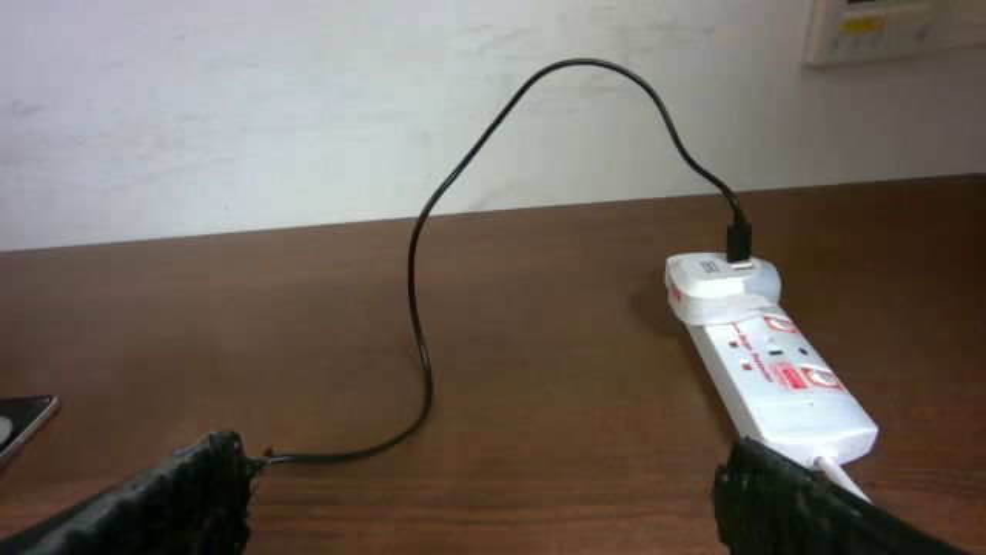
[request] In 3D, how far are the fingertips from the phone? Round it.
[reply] about 0.45 meters
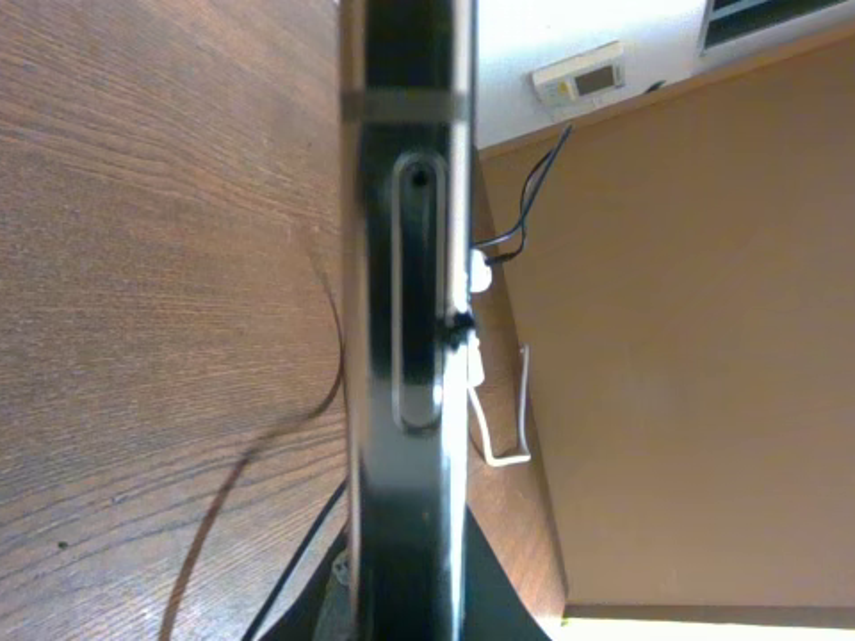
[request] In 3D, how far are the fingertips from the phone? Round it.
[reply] about 0.04 meters
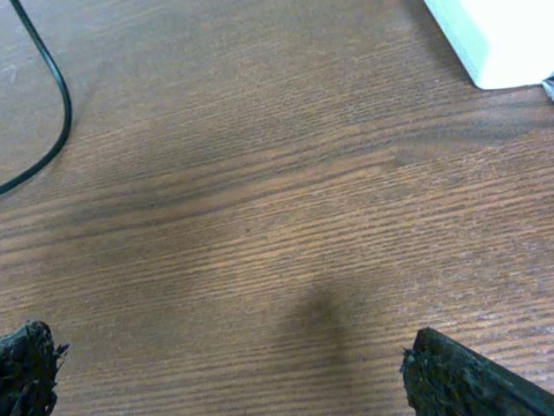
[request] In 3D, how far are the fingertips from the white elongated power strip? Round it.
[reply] about 0.16 meters
